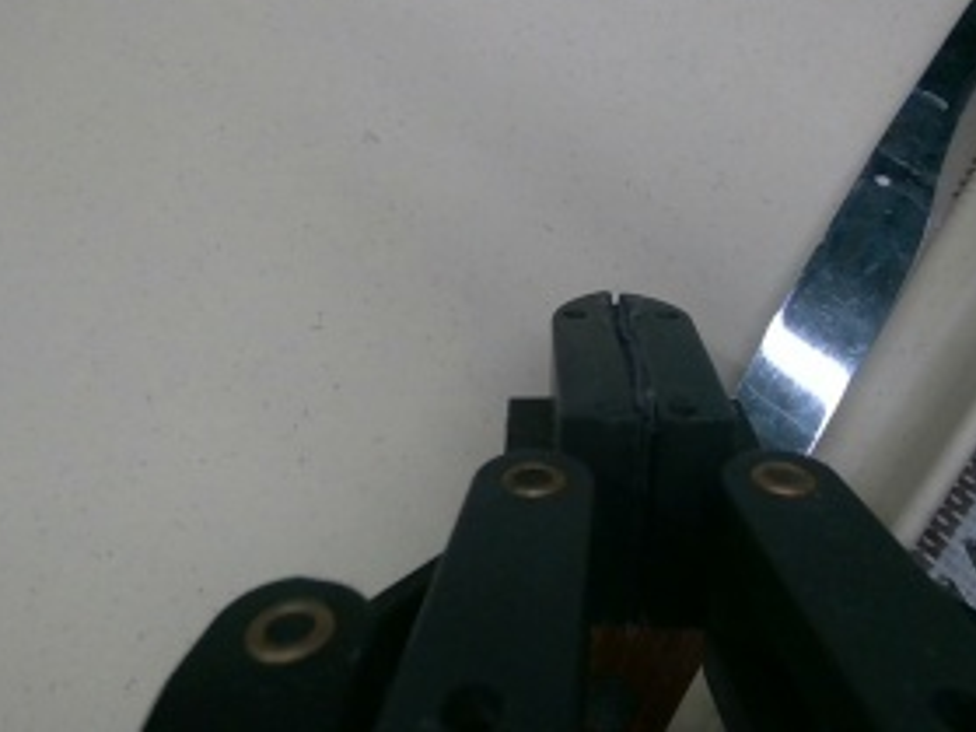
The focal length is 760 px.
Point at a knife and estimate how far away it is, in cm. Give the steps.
Location: (823, 330)
Opposite edges: (856, 181), (935, 226)
Apparent size = sqrt((935 - 856)^2 + (226 - 181)^2) = 91 px
Real size: about 1.4 cm
Distance = focal length * real size / apparent size = 760 * 1.4 / 91 = 11.7 cm
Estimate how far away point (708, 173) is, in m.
0.13
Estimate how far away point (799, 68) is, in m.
0.13
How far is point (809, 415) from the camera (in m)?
0.11
